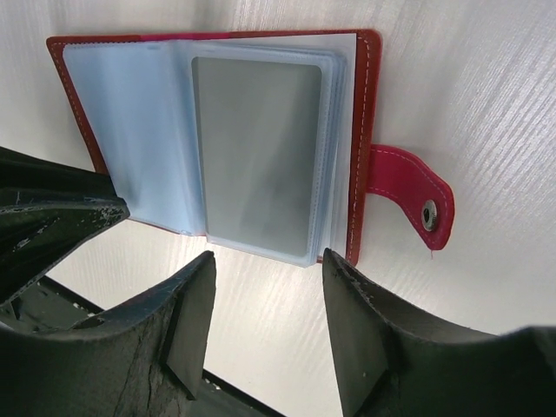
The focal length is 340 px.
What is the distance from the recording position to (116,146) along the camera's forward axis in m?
0.179

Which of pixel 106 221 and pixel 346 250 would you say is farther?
pixel 106 221

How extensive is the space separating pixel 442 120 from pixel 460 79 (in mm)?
15

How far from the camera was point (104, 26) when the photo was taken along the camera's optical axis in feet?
0.517

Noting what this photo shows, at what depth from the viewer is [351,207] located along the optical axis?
15.0 cm

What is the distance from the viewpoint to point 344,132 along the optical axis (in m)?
0.133

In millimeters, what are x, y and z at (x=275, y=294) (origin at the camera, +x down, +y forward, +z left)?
(49, 202, 1)

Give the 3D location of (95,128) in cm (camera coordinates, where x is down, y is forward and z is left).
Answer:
(-4.4, 17.9, 9.7)

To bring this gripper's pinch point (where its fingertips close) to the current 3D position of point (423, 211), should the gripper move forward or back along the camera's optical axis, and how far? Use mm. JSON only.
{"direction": "back", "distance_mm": 27}

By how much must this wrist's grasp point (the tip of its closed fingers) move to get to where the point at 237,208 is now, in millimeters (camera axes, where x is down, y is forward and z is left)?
(-21, 17, 16)

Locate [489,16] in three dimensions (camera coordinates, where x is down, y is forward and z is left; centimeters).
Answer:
(-6.0, 10.4, -6.6)

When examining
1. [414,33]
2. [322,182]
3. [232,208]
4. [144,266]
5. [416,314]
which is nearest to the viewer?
[416,314]

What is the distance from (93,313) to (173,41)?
0.261 metres

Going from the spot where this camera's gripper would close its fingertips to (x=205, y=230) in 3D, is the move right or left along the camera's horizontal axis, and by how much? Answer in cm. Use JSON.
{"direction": "left", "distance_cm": 3.5}

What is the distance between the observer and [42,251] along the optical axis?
171 millimetres

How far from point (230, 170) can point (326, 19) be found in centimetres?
7.3

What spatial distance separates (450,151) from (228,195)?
0.097m

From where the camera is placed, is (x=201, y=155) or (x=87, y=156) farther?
(x=87, y=156)

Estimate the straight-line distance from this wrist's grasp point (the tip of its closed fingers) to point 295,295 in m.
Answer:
0.056

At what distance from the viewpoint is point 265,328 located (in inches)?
8.68

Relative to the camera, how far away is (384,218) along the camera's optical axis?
151 millimetres

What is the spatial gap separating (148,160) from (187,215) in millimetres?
35

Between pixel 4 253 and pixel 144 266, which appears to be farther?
pixel 144 266

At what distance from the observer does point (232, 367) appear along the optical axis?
25.8 centimetres

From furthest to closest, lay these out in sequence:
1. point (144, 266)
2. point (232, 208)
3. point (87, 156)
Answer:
point (144, 266)
point (87, 156)
point (232, 208)

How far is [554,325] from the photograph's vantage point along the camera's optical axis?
0.146m

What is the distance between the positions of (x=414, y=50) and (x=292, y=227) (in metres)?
0.086
